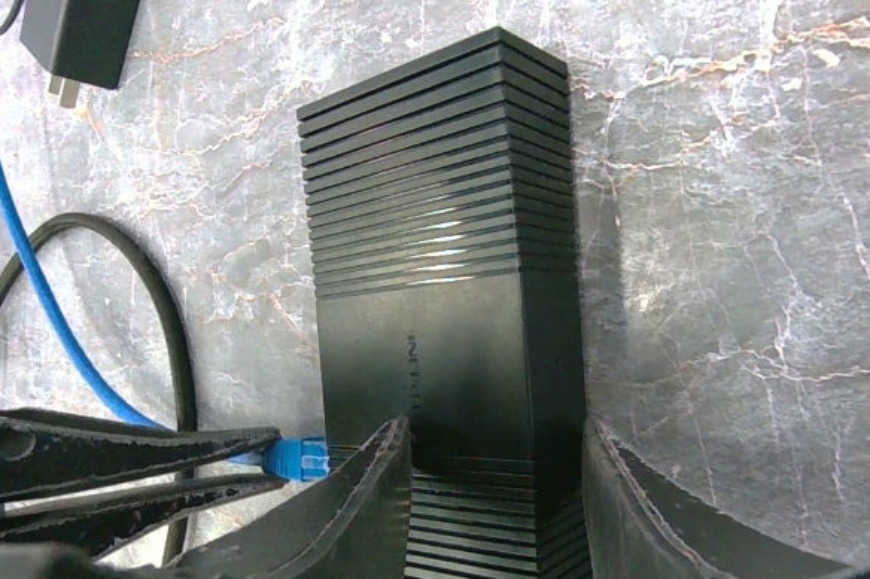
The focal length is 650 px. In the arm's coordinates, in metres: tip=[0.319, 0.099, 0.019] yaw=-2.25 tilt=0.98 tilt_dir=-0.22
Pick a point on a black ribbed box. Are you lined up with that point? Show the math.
Black ribbed box: pixel (435, 145)
Going straight down, the gripper lands at: (500, 433)
Gap right in the picture: about -0.010 m
Gap up in the picture: about 0.065 m
Picture right, in the arm's axes = (cos(yaw), sin(yaw)) = (cos(-2.25), sin(-2.25)) = (-0.628, -0.778)
Picture up, in the arm's axes = (-sin(yaw), cos(yaw)) = (0.778, -0.628)
Move = gap right * picture right + gap up * picture up = -0.010 * (-0.628, -0.778) + 0.065 * (0.778, -0.628) = (0.057, -0.033) m
New position = tip + move = (0.319, 0.099) + (0.057, -0.033) = (0.376, 0.066) m
Length of the move = sqrt(0.057^2 + (-0.033)^2) = 0.066 m
Lined up (within 0.02 m)? 0.066 >= 0.02, so no
